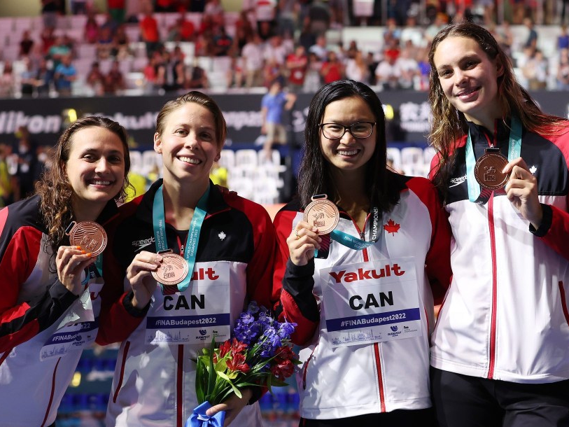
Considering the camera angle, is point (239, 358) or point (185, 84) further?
point (185, 84)

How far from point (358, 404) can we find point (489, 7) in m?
15.8

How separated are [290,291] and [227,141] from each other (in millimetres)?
11290

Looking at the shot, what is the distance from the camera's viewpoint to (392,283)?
2422 millimetres

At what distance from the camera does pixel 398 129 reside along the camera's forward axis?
43.2 ft

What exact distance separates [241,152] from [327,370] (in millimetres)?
11064

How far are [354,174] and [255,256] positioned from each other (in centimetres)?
48

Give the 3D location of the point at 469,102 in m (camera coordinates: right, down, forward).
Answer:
(0.64, -0.39, 2.45)

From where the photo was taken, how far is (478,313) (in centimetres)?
236

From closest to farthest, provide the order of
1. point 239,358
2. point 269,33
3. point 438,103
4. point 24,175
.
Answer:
point 239,358, point 438,103, point 24,175, point 269,33

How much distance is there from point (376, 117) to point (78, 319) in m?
1.28

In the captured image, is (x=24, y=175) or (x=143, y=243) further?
(x=24, y=175)

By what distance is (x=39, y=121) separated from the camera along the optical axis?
1369 cm

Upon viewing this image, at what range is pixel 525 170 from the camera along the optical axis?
2.23 metres

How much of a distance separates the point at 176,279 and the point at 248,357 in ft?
1.17

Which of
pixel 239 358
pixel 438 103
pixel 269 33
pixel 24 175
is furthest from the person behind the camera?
pixel 269 33

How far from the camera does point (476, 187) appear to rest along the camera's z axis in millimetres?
2426

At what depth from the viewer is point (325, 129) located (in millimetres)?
2471

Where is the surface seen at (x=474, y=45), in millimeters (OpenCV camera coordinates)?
(665, -588, 2475)

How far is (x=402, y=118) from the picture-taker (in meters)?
13.2

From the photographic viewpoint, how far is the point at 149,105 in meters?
13.6

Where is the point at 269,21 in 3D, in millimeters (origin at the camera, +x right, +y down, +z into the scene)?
(-362, -4501, 16465)
